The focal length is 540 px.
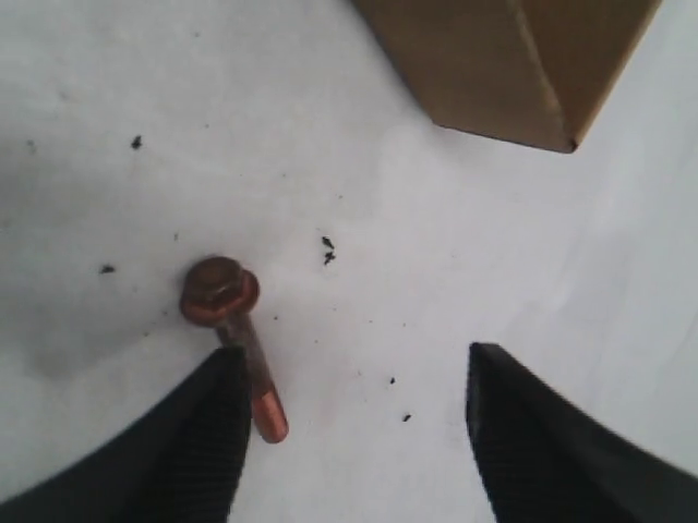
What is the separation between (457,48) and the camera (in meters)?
0.137

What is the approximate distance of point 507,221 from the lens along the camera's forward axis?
0.245m

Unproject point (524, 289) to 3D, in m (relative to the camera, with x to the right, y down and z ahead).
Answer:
(0.090, 0.026, 0.279)

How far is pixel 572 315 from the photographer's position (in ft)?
1.106

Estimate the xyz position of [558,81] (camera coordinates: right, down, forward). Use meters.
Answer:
(0.062, -0.047, 0.162)

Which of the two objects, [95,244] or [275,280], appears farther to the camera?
[275,280]

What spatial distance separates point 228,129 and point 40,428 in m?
0.083

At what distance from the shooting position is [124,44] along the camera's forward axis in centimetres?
11.2

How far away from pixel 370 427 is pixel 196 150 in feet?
0.467

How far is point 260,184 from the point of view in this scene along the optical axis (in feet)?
0.478

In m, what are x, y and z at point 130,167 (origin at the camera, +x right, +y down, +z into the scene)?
(-0.049, -0.016, 0.120)

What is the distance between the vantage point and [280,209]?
153 millimetres

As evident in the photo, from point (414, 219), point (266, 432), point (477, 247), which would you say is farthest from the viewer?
point (477, 247)

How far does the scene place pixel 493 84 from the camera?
0.142 m

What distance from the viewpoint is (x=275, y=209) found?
152mm

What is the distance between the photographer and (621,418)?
0.510 m

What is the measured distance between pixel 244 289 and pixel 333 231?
39 millimetres

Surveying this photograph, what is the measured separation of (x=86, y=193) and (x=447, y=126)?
0.371 feet

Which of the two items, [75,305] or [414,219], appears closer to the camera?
[75,305]

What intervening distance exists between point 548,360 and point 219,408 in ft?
0.937

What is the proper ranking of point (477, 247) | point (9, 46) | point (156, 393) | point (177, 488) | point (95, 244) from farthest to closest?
1. point (477, 247)
2. point (156, 393)
3. point (95, 244)
4. point (9, 46)
5. point (177, 488)

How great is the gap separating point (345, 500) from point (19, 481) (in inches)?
5.36

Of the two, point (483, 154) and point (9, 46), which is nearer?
point (9, 46)
